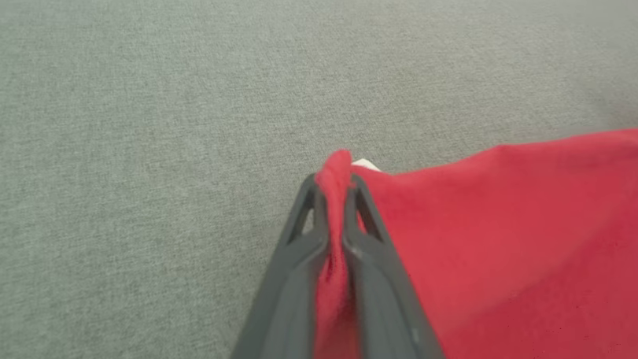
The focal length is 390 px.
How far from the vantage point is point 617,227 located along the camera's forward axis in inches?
8.09

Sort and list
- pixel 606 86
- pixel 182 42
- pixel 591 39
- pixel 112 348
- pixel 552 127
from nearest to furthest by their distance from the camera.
pixel 112 348, pixel 182 42, pixel 552 127, pixel 606 86, pixel 591 39

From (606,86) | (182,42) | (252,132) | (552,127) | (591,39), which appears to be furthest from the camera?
(591,39)

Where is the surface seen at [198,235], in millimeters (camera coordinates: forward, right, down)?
(173, -53, 24)

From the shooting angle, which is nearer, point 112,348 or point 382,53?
point 112,348

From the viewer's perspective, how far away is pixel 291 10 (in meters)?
0.297

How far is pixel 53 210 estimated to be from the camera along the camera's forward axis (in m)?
0.165

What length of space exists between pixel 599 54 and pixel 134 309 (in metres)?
0.452

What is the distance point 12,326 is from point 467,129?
0.830 ft

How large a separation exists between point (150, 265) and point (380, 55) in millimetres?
212

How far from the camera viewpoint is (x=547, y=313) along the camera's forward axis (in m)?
0.176

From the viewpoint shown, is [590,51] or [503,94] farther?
[590,51]

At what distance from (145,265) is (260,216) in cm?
5.2

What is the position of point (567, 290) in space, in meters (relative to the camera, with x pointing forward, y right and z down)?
(0.184, 0.116, 0.052)

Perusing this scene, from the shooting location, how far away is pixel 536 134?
0.267 meters

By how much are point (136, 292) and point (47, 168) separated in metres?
0.075

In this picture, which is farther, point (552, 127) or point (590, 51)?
point (590, 51)

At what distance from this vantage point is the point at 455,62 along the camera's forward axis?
30.2 centimetres

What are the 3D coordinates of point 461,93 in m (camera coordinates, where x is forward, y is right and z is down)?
(0.276, 0.103, -0.062)

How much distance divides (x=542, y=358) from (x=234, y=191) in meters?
0.152

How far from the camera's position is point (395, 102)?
25.3 cm

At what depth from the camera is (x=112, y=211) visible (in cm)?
17.0

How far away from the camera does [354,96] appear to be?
0.248 m
